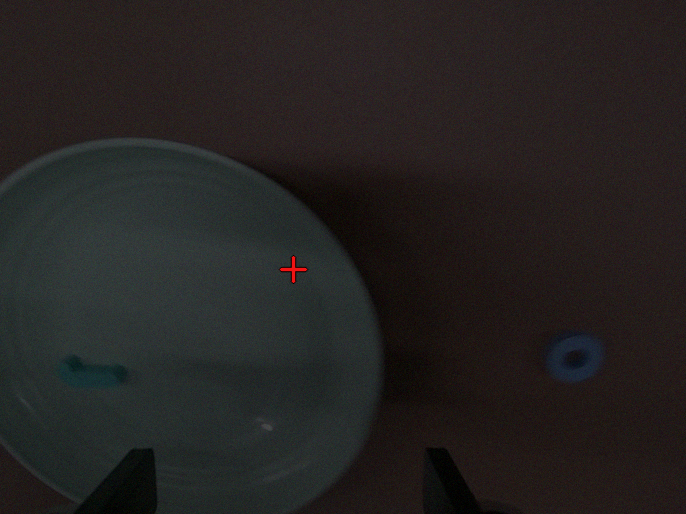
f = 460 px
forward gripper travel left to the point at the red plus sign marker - 5.1 cm
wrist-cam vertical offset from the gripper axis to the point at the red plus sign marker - up: 6.6 cm
